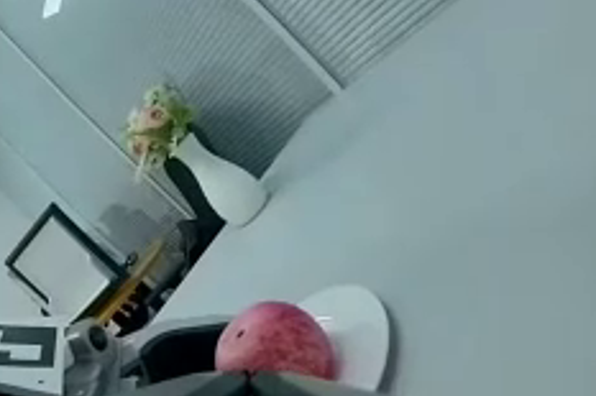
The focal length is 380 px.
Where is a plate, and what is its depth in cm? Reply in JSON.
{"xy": [351, 312], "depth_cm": 26.9}
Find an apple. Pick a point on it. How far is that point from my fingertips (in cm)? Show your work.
Where the fingertips would meet: pixel (238, 367), depth ≈ 10.7 cm
Apple: pixel (272, 335), depth ≈ 21.7 cm
Ahead = object depth - fingertip depth = 21.7 - 10.7 = 11.0 cm
Right of the fingertips ≈ 1.3 cm
Down from the fingertips ≈ 3.5 cm
Total distance = √(ahead² + right² + down²) = √(11.0² + 1.3² + 3.5²) = 11.6 cm
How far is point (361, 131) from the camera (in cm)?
61.3
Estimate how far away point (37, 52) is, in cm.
174.9
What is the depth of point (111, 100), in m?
1.703
